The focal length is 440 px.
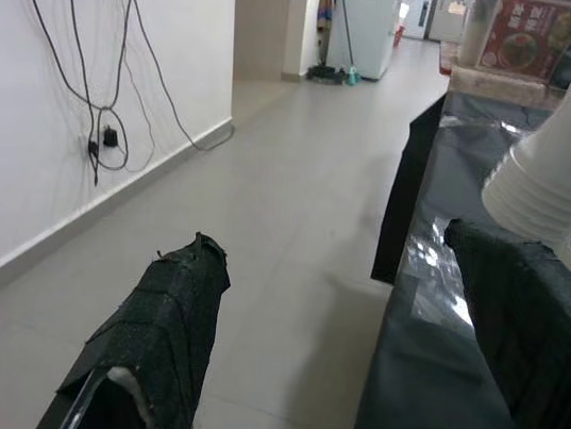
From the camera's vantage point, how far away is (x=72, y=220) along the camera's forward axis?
1360 millimetres

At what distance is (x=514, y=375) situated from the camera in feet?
0.240

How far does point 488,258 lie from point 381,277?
0.990 metres

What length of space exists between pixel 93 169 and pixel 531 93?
50.79 inches

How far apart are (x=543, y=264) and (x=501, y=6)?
115.0 centimetres

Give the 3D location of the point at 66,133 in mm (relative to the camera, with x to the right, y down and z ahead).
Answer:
(-627, -233, 1261)

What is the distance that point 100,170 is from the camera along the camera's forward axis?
4.720 feet

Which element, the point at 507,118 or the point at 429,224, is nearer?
the point at 429,224

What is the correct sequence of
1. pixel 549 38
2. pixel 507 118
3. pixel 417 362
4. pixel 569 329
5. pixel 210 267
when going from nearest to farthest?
pixel 569 329 < pixel 210 267 < pixel 417 362 < pixel 507 118 < pixel 549 38

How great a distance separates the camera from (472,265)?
0.087 metres

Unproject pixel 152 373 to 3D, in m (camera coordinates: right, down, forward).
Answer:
(-0.020, 0.024, 0.066)

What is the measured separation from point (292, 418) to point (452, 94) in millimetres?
738

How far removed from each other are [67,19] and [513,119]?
3.669 feet

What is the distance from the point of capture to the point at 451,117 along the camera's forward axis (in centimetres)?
67.0

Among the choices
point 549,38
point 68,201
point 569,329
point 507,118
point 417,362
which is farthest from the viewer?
point 68,201

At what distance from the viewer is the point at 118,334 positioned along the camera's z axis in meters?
0.068

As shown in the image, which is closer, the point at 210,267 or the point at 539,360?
the point at 539,360

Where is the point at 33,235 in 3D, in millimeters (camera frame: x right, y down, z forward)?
(-713, 59, 1259)

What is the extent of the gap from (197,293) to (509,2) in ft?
3.845

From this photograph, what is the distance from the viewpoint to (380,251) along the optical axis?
3.392 feet

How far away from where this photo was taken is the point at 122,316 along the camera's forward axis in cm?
7.2

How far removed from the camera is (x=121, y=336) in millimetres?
68

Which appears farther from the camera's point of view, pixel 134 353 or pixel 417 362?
pixel 417 362
